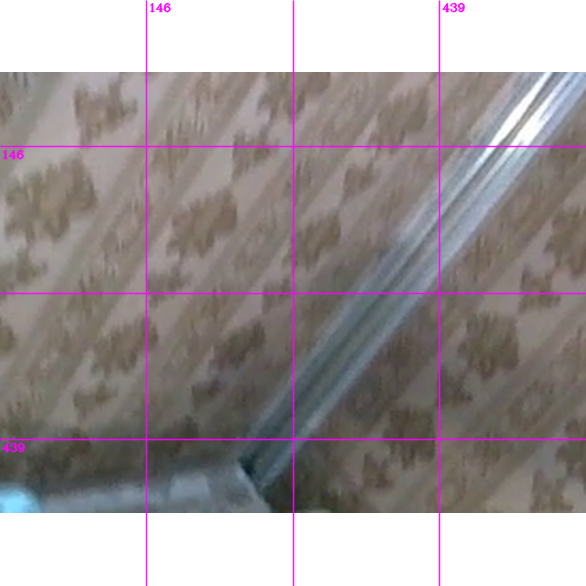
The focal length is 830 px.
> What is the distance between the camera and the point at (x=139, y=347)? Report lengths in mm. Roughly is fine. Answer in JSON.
{"value_mm": 724}
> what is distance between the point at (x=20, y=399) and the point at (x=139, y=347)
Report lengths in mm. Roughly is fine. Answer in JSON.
{"value_mm": 108}
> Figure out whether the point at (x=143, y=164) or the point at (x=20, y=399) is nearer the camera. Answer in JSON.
{"value": "point at (x=143, y=164)"}
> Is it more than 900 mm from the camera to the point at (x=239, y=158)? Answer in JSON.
{"value": false}
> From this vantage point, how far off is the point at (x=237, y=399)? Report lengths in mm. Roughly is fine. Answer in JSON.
{"value_mm": 898}
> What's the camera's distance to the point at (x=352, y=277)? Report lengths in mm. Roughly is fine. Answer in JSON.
{"value_mm": 859}
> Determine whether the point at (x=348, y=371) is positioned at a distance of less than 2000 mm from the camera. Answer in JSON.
{"value": true}
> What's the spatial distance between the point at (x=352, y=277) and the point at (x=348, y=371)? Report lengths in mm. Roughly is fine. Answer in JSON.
{"value_mm": 118}
